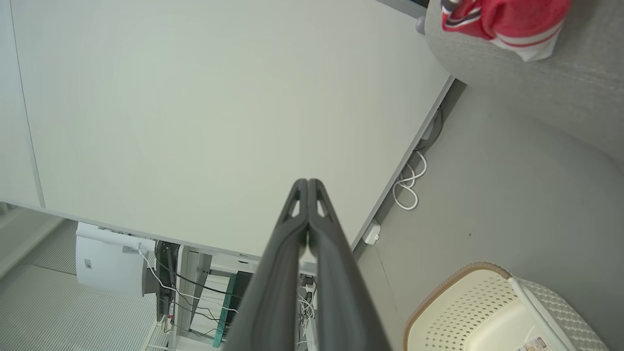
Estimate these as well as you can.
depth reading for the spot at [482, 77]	28.1 centimetres
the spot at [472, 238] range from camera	56.0 centimetres
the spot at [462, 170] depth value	64.0 centimetres
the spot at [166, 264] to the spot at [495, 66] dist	128.5 centimetres
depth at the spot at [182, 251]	100.1 centimetres
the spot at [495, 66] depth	24.1 centimetres
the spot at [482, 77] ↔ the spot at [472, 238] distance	43.0 centimetres
